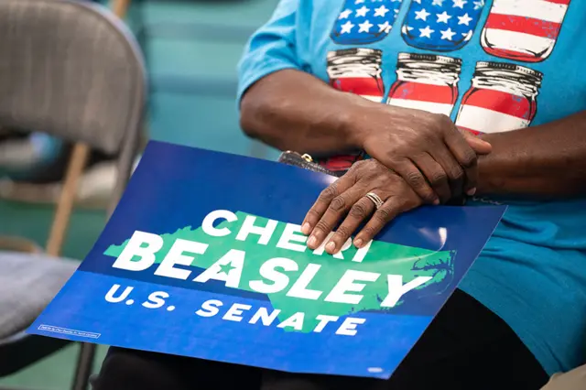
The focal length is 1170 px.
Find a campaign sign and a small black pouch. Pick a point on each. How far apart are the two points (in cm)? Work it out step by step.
Campaign sign: pixel (259, 270), depth ≈ 146.6 cm
Small black pouch: pixel (305, 163), depth ≈ 158.4 cm
Offset in the image plane ≈ 14.9 cm
Depth offset = 158.4 − 146.6 = 11.8 cm
Straight-line distance = √(offset in the image plane² + depth offset²) = √(14.9² + 11.8²) = 19.0 cm
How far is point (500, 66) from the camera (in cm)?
161.1
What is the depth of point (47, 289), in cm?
190.3
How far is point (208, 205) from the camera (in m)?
1.535
